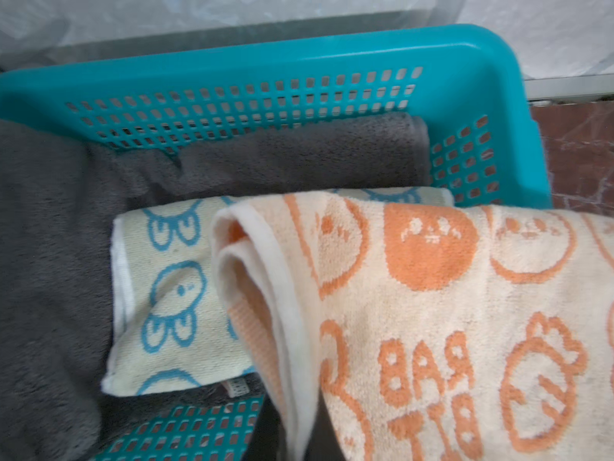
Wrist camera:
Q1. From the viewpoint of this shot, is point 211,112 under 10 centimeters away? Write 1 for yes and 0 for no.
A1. 0

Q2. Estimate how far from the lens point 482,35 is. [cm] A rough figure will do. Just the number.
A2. 17

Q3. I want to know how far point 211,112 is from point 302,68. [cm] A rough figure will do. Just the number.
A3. 8

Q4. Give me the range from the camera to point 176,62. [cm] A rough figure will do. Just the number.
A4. 16

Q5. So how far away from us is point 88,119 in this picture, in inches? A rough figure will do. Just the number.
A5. 7

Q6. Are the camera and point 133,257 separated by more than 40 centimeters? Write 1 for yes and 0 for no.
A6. 0

